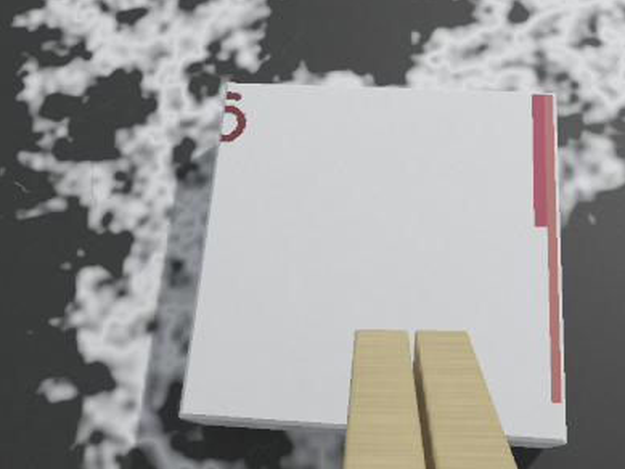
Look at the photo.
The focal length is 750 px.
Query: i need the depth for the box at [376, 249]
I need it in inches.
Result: about 6.0 inches
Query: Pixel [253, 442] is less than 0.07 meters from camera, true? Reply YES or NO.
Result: NO
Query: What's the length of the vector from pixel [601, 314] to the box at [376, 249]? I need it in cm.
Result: about 5.6 centimeters
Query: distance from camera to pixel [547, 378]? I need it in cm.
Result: about 14.1 centimeters
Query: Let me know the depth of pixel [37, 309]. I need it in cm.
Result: about 18.1 centimeters
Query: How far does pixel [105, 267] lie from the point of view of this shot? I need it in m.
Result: about 0.182 meters
